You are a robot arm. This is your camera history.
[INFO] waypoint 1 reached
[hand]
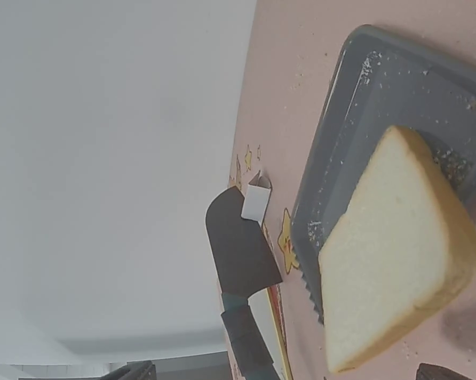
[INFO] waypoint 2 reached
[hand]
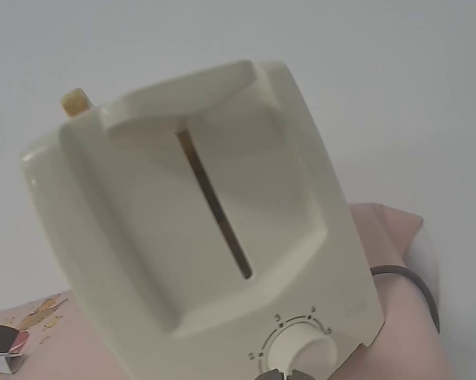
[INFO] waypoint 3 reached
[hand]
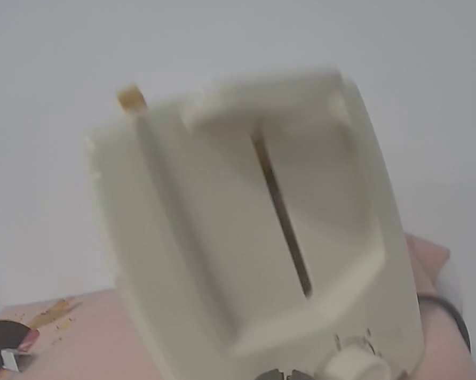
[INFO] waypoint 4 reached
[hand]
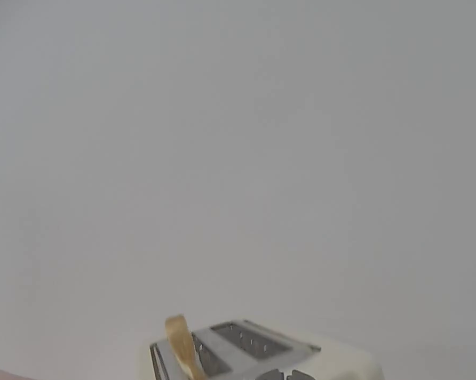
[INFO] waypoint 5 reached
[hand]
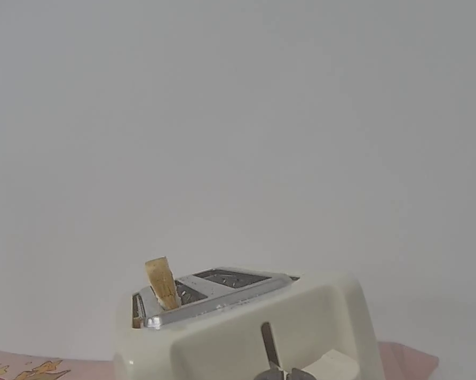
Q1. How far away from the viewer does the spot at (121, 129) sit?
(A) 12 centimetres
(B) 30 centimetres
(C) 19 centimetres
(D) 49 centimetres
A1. (D)

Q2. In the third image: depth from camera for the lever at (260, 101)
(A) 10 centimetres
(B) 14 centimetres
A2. (A)

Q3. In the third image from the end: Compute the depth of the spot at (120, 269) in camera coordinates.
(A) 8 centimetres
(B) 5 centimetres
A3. (A)

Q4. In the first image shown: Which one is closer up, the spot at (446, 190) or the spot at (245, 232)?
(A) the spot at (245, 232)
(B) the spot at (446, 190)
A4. (B)

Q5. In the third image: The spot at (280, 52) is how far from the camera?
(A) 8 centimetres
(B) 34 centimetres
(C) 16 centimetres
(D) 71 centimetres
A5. (B)

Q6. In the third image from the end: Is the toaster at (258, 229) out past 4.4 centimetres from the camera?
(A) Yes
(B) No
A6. (A)

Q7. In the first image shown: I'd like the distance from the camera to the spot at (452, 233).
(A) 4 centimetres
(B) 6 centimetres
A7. (B)

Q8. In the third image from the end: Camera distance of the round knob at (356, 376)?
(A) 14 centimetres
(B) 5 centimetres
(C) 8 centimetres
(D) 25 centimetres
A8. (C)

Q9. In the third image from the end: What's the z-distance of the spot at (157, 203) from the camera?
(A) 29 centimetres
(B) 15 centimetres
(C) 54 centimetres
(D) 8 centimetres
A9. (D)

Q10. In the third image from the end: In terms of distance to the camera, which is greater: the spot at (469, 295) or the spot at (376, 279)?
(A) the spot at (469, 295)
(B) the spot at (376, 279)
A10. (A)

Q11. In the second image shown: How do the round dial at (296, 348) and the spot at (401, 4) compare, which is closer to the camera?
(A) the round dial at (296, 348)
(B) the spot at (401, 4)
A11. (A)

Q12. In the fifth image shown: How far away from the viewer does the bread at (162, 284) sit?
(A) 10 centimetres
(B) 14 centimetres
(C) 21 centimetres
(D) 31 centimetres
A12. (B)

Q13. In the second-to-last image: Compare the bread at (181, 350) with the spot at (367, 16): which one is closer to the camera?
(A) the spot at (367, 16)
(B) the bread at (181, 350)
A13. (B)

